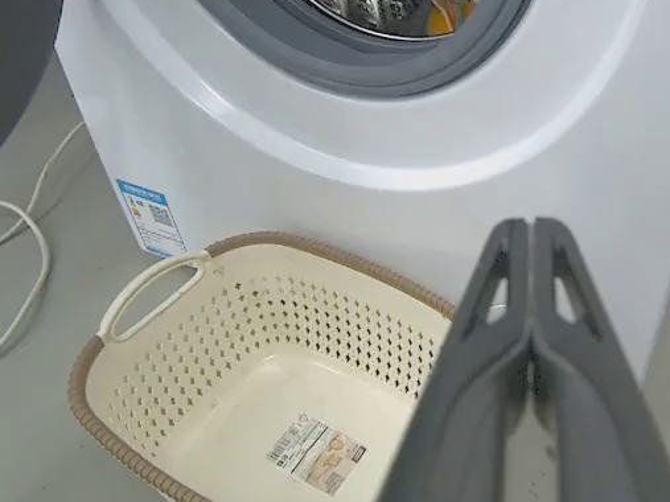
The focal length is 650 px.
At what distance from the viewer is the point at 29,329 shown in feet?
2.830

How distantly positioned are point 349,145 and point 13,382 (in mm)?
465

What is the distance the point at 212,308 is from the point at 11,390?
0.251 meters

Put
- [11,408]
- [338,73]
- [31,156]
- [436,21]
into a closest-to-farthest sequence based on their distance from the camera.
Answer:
[338,73], [436,21], [11,408], [31,156]

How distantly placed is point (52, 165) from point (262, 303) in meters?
0.552

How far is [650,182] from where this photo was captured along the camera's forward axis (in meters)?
0.423

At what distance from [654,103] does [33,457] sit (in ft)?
2.176

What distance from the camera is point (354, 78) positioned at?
0.545m

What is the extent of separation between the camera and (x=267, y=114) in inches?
24.64

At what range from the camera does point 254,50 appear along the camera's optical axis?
588 mm

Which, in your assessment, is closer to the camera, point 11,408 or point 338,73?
point 338,73

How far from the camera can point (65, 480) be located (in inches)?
27.75

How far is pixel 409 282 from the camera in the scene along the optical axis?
61.3 centimetres

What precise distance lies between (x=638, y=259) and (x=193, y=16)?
1.414 ft

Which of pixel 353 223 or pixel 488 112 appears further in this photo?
pixel 353 223

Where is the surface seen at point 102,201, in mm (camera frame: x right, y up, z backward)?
(-318, 73, -1033)

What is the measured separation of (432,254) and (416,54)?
0.188 m

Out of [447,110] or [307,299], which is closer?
[447,110]

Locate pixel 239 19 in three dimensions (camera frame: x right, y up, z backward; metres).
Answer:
(-0.078, 0.195, -0.573)

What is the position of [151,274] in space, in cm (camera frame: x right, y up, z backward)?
(-15.6, -1.9, -64.1)

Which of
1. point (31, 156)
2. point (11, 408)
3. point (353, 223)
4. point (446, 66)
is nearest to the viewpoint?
point (446, 66)

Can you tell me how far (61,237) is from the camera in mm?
985

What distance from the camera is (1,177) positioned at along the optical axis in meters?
1.117
